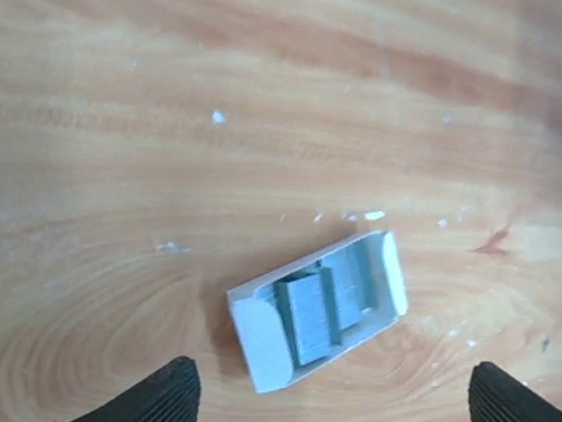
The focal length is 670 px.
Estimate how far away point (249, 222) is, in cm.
20.4
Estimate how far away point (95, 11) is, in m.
0.168
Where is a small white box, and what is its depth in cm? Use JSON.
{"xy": [311, 309], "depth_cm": 20.5}
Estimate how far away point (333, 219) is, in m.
0.227
